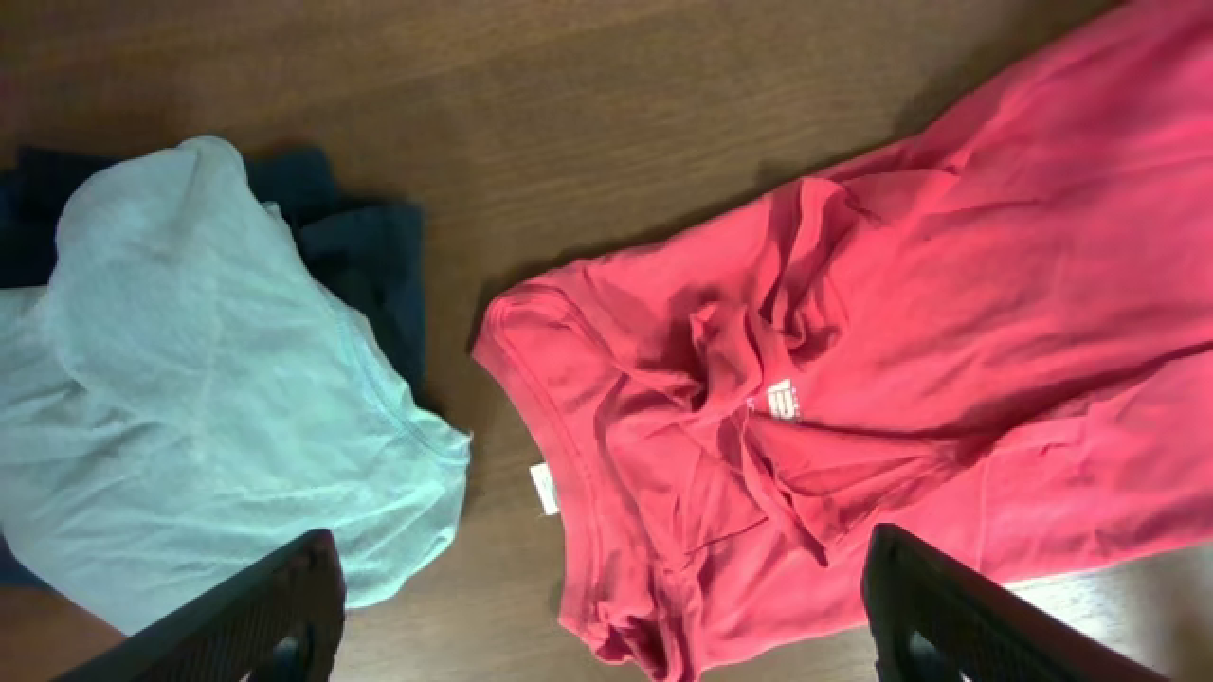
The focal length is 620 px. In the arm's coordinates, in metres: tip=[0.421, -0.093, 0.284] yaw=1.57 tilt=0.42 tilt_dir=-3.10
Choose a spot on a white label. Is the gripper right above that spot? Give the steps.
White label: at (541, 474)
Where the gripper would land: (616, 378)
Error right in the image ≈ -0.047 m
Error up in the image ≈ -0.062 m
Image right, in the arm's axes = (cos(yaw), sin(yaw)) = (cos(1.57), sin(1.57)) = (0.001, 1.000)
Image up, in the arm's axes = (-sin(yaw), cos(yaw)) = (-1.000, 0.001)
Move = error right × image right + error up × image up = -0.047 × (0.001, 1.000) + (-0.062) × (-1.000, 0.001) = (0.062, -0.047) m
Target = tip + move = (0.421, -0.093) + (0.062, -0.047) = (0.483, -0.140) m
Length of the move = √(0.062² + (-0.047)²) = 0.078 m
Lined up (within 0.02 m)? 0.078 ≥ 0.02, so no
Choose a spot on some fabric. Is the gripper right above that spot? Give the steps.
Fabric: at (903, 351)
Where the gripper would land: (616, 378)
Error right in the image ≈ 0.178 m
Error up in the image ≈ 0.018 m
Image right, in the arm's axes = (cos(yaw), sin(yaw)) = (cos(1.57), sin(1.57)) = (0.001, 1.000)
Image up, in the arm's axes = (-sin(yaw), cos(yaw)) = (-1.000, 0.001)
Move = error right × image right + error up × image up = 0.178 × (0.001, 1.000) + 0.018 × (-1.000, 0.001) = (-0.018, 0.178) m
Target = tip + move = (0.421, -0.093) + (-0.018, 0.178) = (0.403, 0.085) m
Length of the move = √((-0.018)² + 0.178²) = 0.179 m
Lined up (within 0.02 m)? 0.179 ≥ 0.02, so no
